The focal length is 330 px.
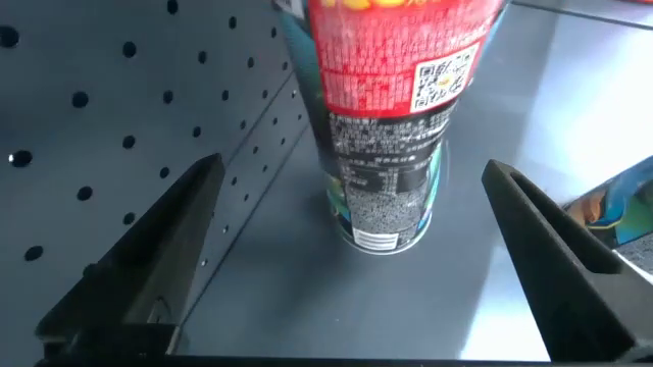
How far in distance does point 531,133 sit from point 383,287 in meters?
0.18

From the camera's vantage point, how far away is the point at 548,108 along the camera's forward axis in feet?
0.90

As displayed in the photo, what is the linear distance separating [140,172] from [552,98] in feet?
1.03

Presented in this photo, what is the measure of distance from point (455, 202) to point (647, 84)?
21.8 centimetres

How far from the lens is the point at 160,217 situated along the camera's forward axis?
0.09 meters

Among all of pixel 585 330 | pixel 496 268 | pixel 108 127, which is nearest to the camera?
pixel 585 330

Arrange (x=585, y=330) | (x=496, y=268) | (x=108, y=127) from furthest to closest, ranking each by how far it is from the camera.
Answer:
1. (x=496, y=268)
2. (x=108, y=127)
3. (x=585, y=330)

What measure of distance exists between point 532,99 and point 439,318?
0.21 metres

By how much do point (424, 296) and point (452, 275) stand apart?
0.072ft

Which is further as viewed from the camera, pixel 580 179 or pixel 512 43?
pixel 512 43

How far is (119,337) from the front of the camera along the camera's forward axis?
6.1 centimetres

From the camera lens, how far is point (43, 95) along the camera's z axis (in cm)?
9.8

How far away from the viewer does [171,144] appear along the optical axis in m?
0.15

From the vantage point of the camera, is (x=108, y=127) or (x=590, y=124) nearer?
(x=108, y=127)

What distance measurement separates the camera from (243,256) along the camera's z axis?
8.87 inches

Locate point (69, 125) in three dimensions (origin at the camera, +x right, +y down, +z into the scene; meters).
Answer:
(-0.083, -0.020, 0.108)

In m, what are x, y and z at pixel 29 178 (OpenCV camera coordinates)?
(-0.092, -0.003, 0.103)

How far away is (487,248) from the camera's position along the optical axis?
21.2 centimetres

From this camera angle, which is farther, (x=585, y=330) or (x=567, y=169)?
(x=567, y=169)

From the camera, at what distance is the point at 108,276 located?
0.242 ft

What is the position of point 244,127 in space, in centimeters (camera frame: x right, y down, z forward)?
(-4.7, -3.5, 19.3)

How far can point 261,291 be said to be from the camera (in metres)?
0.21

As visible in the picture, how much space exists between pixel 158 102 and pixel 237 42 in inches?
2.04
